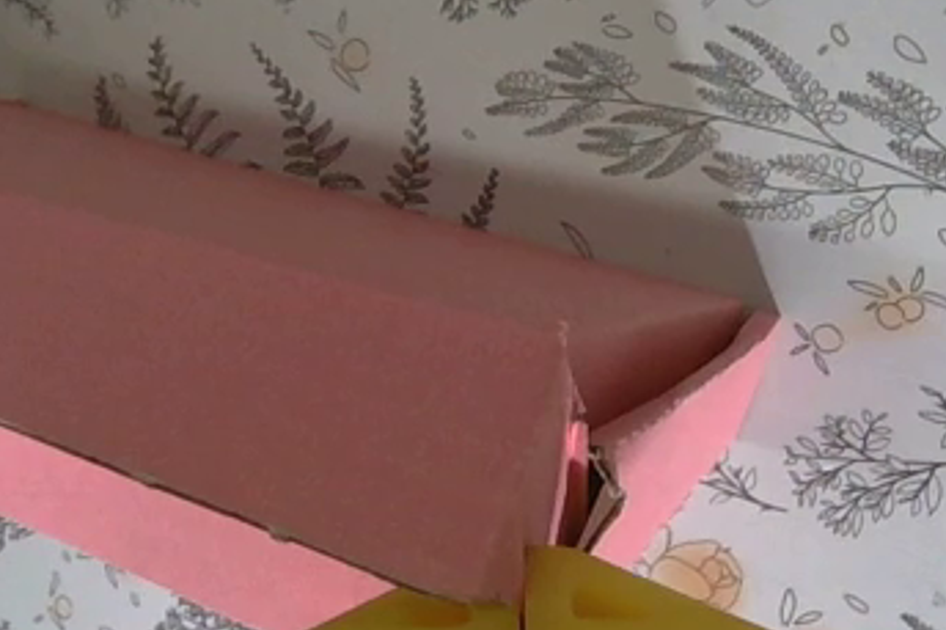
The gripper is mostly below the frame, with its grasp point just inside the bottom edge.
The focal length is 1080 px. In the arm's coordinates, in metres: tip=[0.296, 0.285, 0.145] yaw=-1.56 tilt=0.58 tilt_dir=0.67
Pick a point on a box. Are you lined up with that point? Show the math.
Box: pixel (174, 342)
Going straight down, the gripper lands at: (754, 384)
Gap right in the picture ≈ -0.035 m
Gap up in the picture ≈ 0.023 m
Picture right, in the arm's axes = (cos(yaw), sin(yaw)) = (cos(-1.56), sin(-1.56)) = (0.011, -1.000)
Picture up, in the arm's axes = (-sin(yaw), cos(yaw)) = (1.000, 0.011)
Move = gap right × picture right + gap up × picture up = -0.035 × (0.011, -1.000) + 0.023 × (1.000, 0.011) = (0.023, 0.035) m
Goal = tip + move = (0.296, 0.285) + (0.023, 0.035) = (0.319, 0.320) m
Distance to move = √(0.023² + 0.035²) = 0.042 m
Lined up (within 0.02 m)? 0.042 ≥ 0.02, so no
